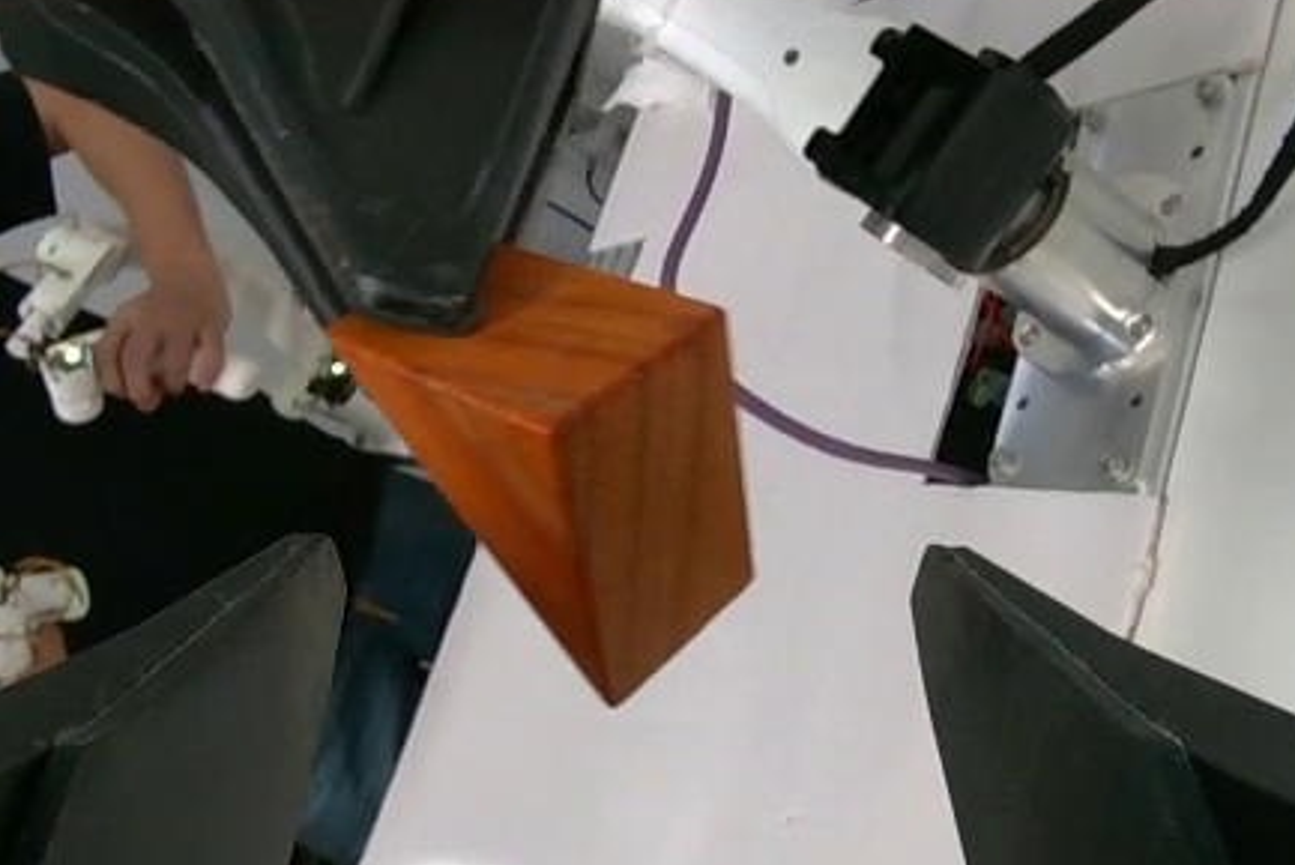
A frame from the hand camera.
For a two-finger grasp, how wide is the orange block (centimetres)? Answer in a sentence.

The real-world width of the orange block is close to 3.8 centimeters.

